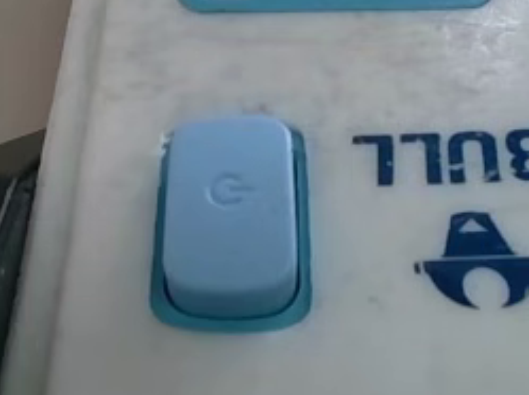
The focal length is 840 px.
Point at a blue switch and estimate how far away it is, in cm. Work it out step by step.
Location: (228, 219)
Edge pixels: (230, 117), (230, 330)
Size in pixels = 330 − 117 = 213 px
True size ≈ 1.8 cm
Distance from the camera = focal length × true size ÷ size in pixels = 840 × 1.8 ÷ 213 = 7.1 cm
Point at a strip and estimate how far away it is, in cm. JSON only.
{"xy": [360, 107], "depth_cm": 7.6}
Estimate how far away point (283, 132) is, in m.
0.072
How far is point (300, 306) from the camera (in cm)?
6.5
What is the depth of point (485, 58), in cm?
7.9
